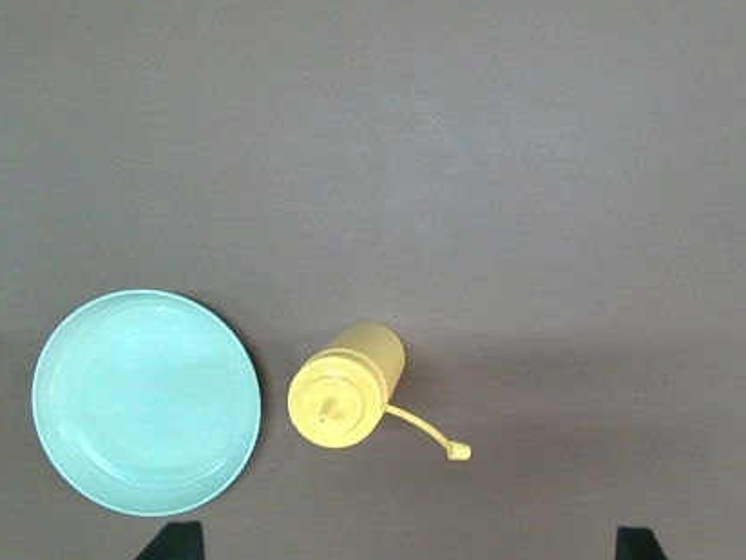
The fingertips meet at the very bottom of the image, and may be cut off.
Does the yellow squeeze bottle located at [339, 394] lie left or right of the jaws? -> left
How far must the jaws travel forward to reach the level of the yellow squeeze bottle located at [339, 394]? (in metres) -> approximately 0.282 m
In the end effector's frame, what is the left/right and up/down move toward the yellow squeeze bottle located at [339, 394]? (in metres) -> left by 0.065 m / down by 0.040 m
